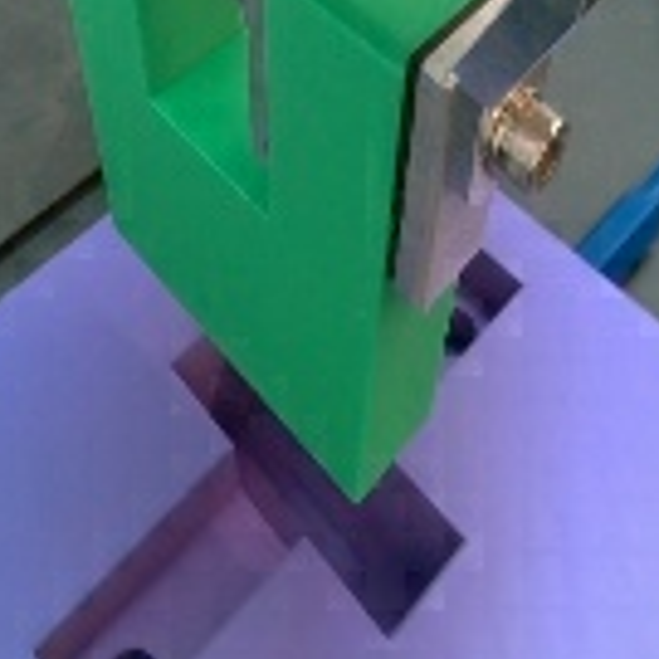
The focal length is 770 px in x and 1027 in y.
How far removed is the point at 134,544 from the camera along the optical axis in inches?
9.06

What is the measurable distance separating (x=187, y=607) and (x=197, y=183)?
113 mm

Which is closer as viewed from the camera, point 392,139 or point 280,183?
point 392,139

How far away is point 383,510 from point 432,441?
0.030 meters

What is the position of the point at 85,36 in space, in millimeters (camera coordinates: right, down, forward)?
(-61, -55, 189)

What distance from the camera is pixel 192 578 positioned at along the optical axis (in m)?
0.247

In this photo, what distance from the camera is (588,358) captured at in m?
0.261

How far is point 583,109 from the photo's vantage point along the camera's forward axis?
411mm

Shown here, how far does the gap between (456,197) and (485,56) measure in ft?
0.067

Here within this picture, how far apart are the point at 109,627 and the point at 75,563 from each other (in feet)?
0.071

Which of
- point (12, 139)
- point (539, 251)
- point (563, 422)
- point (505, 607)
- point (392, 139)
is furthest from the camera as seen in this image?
point (12, 139)

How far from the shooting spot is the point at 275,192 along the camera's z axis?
15.5 cm

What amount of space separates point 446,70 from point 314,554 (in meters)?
0.141

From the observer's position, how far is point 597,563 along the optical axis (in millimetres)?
225

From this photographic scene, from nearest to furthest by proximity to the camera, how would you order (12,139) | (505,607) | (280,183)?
(280,183) < (505,607) < (12,139)

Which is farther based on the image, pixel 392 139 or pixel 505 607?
pixel 505 607

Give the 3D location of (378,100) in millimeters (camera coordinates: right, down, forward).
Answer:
(8, -27, 121)

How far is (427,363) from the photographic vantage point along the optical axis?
0.596ft

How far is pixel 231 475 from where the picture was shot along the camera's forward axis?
254 millimetres

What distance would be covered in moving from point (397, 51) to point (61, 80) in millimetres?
301

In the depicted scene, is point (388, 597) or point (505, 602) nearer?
point (505, 602)

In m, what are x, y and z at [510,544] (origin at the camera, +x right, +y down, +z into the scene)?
(0.054, 0.048, 0.228)

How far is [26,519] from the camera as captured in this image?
0.234 metres
